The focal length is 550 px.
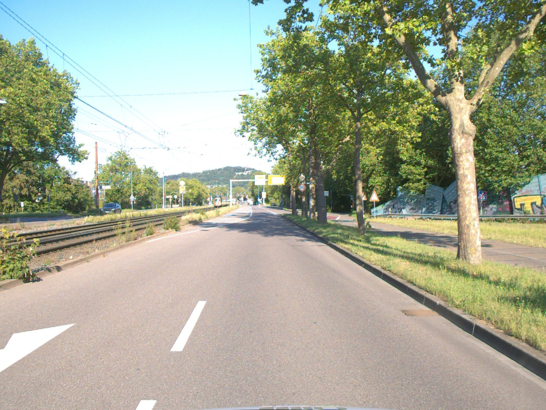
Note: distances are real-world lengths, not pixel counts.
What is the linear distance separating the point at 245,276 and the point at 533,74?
976 cm

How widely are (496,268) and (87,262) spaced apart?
956 cm

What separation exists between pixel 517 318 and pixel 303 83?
76.3 feet

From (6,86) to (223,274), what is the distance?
48.6m

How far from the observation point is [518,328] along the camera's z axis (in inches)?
241

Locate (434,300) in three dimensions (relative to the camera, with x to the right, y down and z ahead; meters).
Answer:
(2.47, 1.39, 8.44)

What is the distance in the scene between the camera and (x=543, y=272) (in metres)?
11.5

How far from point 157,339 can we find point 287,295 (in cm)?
338

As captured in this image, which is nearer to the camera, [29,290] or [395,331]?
[395,331]

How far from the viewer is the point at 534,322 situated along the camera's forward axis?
6254 mm

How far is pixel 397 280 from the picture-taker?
35.1 feet

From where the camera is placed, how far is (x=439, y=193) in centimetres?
5978

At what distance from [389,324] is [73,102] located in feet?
208

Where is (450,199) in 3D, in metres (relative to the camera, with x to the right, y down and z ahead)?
(18.84, -0.59, 58.38)

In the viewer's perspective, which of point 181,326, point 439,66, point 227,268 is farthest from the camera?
point 227,268

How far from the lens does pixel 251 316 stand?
299 inches

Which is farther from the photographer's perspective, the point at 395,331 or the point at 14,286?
the point at 14,286

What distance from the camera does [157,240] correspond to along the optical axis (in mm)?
22232

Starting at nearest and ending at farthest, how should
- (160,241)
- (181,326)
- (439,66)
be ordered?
1. (181,326)
2. (439,66)
3. (160,241)

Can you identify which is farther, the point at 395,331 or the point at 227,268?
the point at 227,268

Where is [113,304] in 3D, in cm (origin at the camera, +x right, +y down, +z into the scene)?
(-240, 143, 832)

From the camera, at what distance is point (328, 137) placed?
37.7m

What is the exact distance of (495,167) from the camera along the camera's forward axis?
49.8 meters
